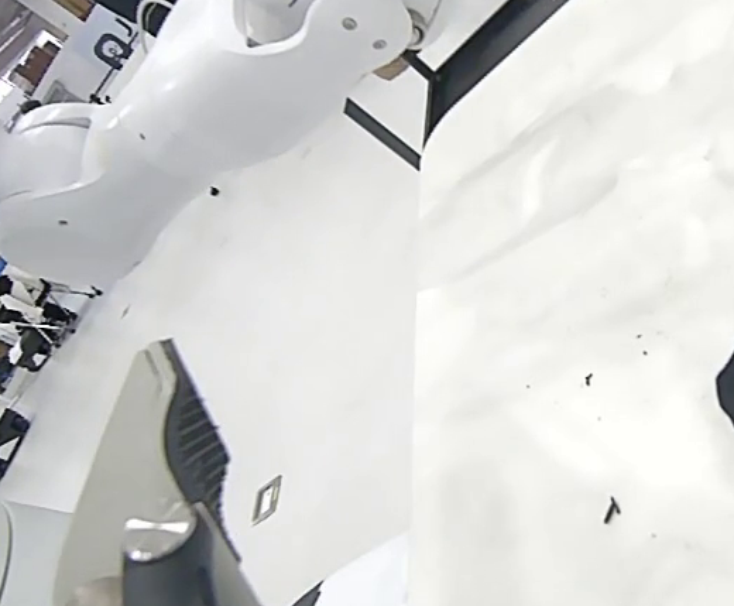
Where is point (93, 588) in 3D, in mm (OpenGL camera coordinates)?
(-33, -35, -92)

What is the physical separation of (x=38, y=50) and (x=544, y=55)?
236.11 inches

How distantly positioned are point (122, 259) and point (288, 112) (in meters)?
0.183

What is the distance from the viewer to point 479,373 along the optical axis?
42.3cm

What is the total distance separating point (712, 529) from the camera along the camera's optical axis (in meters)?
0.240

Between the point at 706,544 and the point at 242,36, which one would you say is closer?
the point at 706,544

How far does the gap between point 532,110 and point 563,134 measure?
0.239ft

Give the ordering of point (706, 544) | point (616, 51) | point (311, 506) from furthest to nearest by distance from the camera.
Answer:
point (311, 506), point (616, 51), point (706, 544)

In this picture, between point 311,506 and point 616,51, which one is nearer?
point 616,51

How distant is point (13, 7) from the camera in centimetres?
598.9

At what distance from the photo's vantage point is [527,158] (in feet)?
1.703

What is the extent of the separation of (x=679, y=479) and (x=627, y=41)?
0.359 m

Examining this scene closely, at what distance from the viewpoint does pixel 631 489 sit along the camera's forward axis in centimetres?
28.2

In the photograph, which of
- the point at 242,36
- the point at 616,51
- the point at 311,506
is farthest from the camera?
the point at 311,506

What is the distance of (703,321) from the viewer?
0.962 feet

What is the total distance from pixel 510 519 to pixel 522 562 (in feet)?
0.088

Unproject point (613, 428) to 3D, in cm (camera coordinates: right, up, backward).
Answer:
(11.3, -6.1, -30.9)

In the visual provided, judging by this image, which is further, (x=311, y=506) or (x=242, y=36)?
(x=311, y=506)

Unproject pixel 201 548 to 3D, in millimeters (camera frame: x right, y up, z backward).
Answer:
(-20, -30, -89)

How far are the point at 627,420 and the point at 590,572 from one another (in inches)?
2.81

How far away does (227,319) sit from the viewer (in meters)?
3.225

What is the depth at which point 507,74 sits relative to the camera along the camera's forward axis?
64.0 cm

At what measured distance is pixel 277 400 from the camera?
239.0 cm
